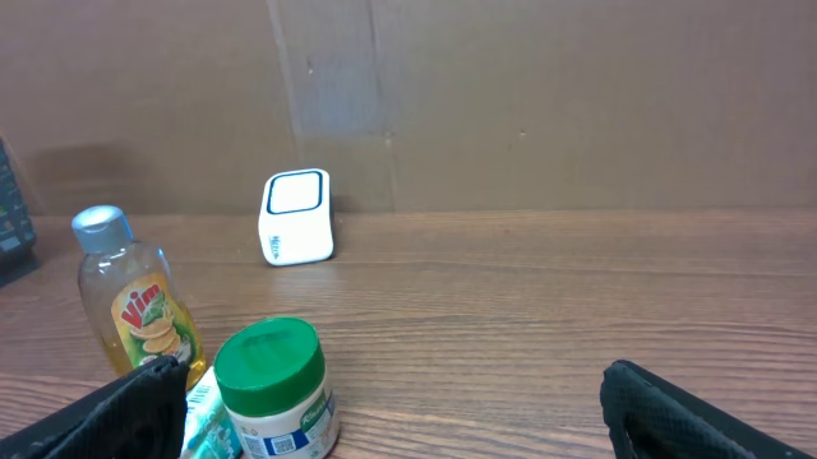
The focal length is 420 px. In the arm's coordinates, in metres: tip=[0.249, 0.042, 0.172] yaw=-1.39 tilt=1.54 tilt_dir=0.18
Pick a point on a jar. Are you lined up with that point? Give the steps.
Jar: at (272, 390)
Going straight down, the gripper lands: below the picture
Offset right in the picture ≈ -0.087 m
Offset up in the picture ≈ 0.102 m
Picture right, in the arm's axes = (cos(yaw), sin(yaw)) = (cos(-1.39), sin(-1.39)) = (0.180, -0.984)
Picture up, in the arm's axes = (-sin(yaw), cos(yaw)) = (0.984, 0.180)
Move = offset right * picture right + offset up * picture up = -0.087 * (0.180, -0.984) + 0.102 * (0.984, 0.180) = (0.085, 0.104) m
New position = tip + move = (0.249, 0.042) + (0.085, 0.104) = (0.334, 0.146) m
Length of the move = sqrt(0.085^2 + 0.104^2) = 0.134 m
Lined up (within 0.02 m)? 0.134 >= 0.02, so no
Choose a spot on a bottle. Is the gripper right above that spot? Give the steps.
Bottle: at (134, 300)
Going straight down, the gripper lands: below the picture
Offset right in the picture ≈ -0.209 m
Offset up in the picture ≈ 0.178 m
Picture right, in the arm's axes = (cos(yaw), sin(yaw)) = (cos(-1.39), sin(-1.39)) = (0.180, -0.984)
Picture up, in the arm's axes = (-sin(yaw), cos(yaw)) = (0.984, 0.180)
Move = offset right * picture right + offset up * picture up = -0.209 * (0.180, -0.984) + 0.178 * (0.984, 0.180) = (0.138, 0.238) m
New position = tip + move = (0.249, 0.042) + (0.138, 0.238) = (0.387, 0.280) m
Length of the move = sqrt(0.138^2 + 0.238^2) = 0.275 m
Lined up (within 0.02 m)? 0.275 >= 0.02, so no
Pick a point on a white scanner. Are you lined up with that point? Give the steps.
White scanner: at (296, 218)
Going straight down, the gripper lands: below the picture
Offset right in the picture ≈ -0.151 m
Offset up in the picture ≈ 0.400 m
Picture right, in the arm's axes = (cos(yaw), sin(yaw)) = (cos(-1.39), sin(-1.39)) = (0.180, -0.984)
Picture up, in the arm's axes = (-sin(yaw), cos(yaw)) = (0.984, 0.180)
Move = offset right * picture right + offset up * picture up = -0.151 * (0.180, -0.984) + 0.400 * (0.984, 0.180) = (0.366, 0.221) m
New position = tip + move = (0.249, 0.042) + (0.366, 0.221) = (0.615, 0.263) m
Length of the move = sqrt(0.366^2 + 0.221^2) = 0.428 m
Lined up (within 0.02 m)? 0.428 >= 0.02, so no
